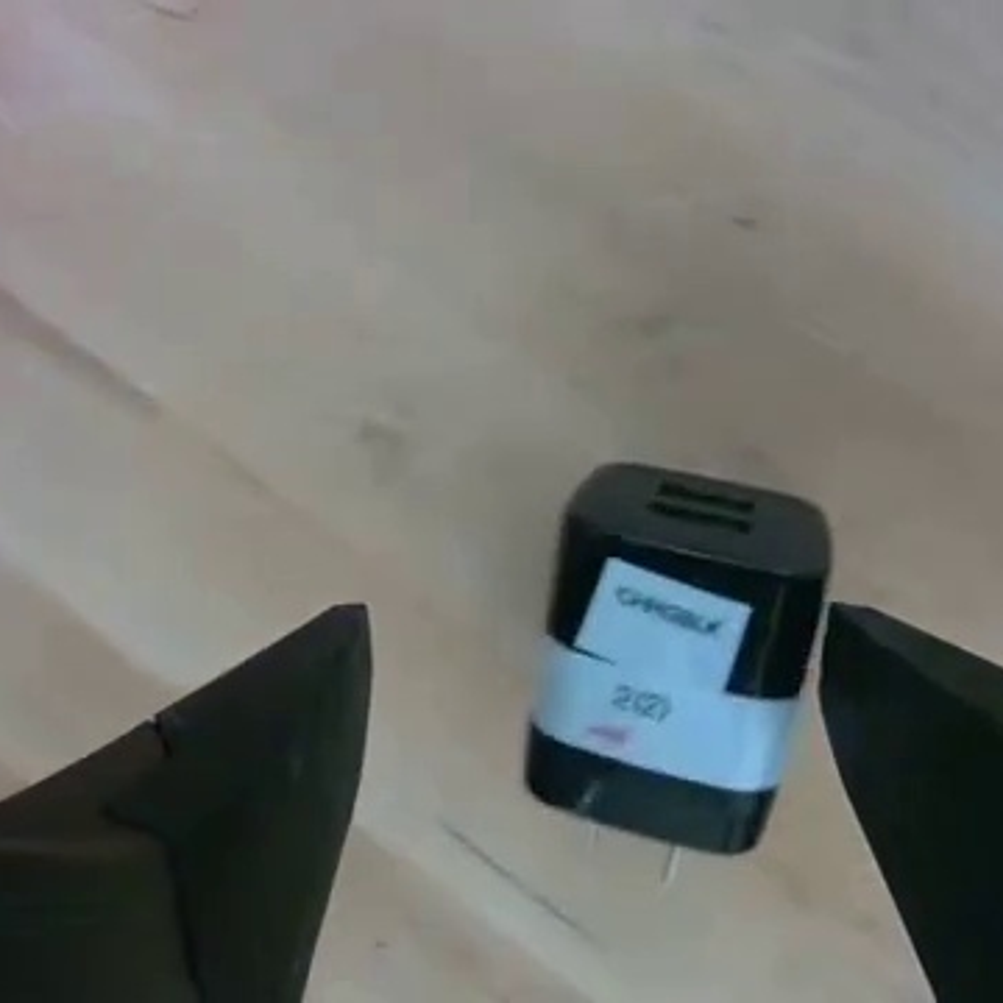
Query: What's the physical length of the small black charger block at 678,661?
(a) 4.6 cm
(b) 8.3 cm
Result: (a) 4.6 cm
Query: For a two-finger grasp, how wide is the small black charger block at 678,661?
(a) 3.0 cm
(b) 5.9 cm
Result: (a) 3.0 cm
Query: How far into the scene is the small black charger block at 678,661, counting from the camera?
(a) 20.1 cm
(b) 39.2 cm
(c) 5.3 cm
(d) 10.3 cm
Result: (d) 10.3 cm
